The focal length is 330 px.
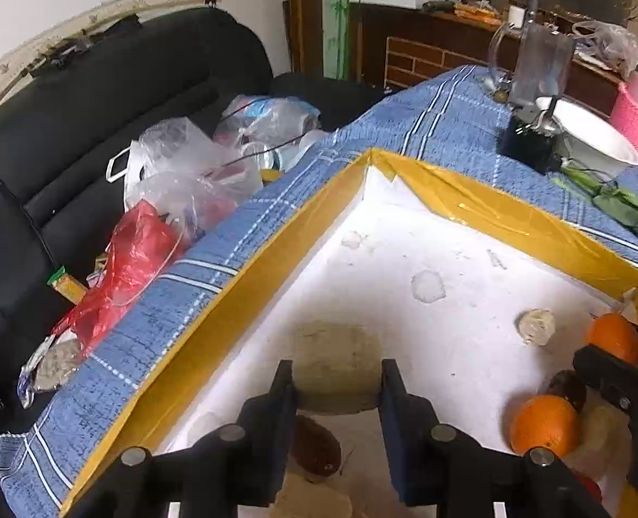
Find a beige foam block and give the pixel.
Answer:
[337, 360]

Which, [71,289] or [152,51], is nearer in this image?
[71,289]

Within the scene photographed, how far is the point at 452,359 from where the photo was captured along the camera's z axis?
0.16 meters

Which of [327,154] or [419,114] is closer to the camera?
[327,154]

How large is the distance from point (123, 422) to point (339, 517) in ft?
0.27

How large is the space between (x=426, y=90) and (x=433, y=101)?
36 mm

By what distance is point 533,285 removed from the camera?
0.615 ft

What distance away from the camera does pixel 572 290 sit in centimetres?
18.3

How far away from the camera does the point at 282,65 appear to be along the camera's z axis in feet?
4.09

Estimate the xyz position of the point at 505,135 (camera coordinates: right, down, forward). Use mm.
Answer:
(188, -131, 285)

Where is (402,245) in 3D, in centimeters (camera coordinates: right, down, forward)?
(5.3, -0.9, 20.9)

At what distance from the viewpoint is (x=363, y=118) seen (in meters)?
0.33

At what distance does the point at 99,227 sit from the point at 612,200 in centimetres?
87.7

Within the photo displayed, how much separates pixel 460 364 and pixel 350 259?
3.49 inches

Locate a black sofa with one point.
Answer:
(67, 127)

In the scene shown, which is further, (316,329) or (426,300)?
(426,300)

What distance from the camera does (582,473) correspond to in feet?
0.31

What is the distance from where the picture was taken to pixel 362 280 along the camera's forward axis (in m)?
0.19

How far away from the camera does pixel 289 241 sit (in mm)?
169
